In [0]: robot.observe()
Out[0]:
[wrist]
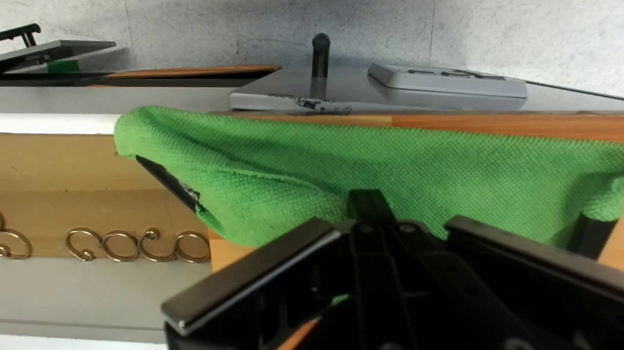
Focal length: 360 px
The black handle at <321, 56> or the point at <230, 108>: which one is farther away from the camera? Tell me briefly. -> The black handle at <321, 56>.
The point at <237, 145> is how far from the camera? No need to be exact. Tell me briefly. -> Roughly 19 cm from the viewpoint.
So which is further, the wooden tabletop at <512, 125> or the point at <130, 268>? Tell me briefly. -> Farther: the point at <130, 268>
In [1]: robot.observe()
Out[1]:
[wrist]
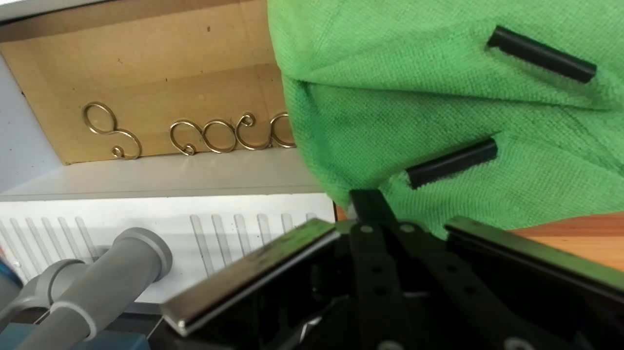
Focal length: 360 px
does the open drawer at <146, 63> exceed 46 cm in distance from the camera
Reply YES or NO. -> NO
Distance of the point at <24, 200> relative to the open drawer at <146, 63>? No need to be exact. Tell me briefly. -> The distance is about 16 cm.
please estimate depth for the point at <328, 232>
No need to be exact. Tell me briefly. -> About 12 cm.
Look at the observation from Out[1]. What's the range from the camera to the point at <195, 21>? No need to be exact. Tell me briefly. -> The point at <195, 21> sits about 30 cm away.
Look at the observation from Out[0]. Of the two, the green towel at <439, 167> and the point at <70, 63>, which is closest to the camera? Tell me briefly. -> The green towel at <439, 167> is closer.
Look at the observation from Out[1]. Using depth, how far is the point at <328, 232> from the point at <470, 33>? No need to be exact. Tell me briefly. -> About 11 cm apart.
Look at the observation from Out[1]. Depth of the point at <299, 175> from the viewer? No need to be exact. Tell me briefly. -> Around 28 cm.
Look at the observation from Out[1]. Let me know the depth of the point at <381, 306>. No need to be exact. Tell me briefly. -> Around 8 cm.
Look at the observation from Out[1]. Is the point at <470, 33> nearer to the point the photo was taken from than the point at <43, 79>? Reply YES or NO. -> YES
